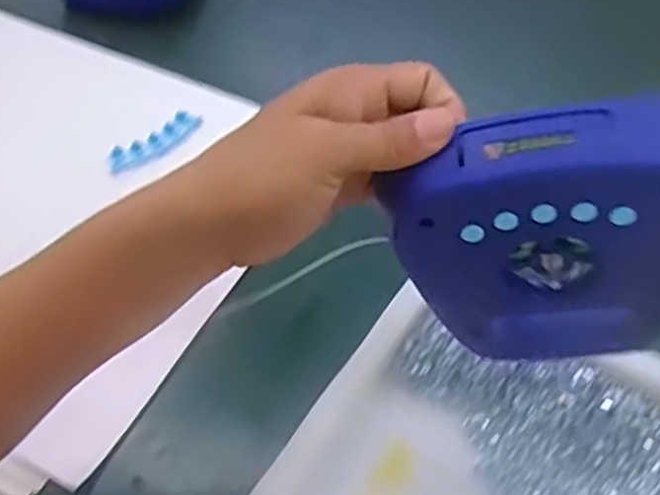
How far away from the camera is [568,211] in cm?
36.2

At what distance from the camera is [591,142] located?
34.5 centimetres

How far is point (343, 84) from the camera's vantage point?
1.190 feet

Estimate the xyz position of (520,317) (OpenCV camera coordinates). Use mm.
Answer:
(108, 39, 435)

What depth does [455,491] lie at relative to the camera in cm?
50.1

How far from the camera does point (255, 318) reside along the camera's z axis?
0.598 metres

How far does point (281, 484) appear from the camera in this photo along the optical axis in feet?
1.616

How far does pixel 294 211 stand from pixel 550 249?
14.2 cm

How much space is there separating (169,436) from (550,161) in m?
0.344

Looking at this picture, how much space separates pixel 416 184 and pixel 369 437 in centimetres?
21.6

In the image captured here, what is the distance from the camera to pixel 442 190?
14.29 inches

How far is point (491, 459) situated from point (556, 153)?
24.4 centimetres

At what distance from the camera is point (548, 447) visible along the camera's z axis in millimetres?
507

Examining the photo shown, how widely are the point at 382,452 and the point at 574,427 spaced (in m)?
0.127

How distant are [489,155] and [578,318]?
122 millimetres

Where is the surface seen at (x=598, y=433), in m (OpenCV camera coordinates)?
(0.175, 0.120, 0.504)

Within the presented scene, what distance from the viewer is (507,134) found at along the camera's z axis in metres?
0.360

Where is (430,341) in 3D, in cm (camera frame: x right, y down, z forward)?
(7.2, 6.6, 54.7)
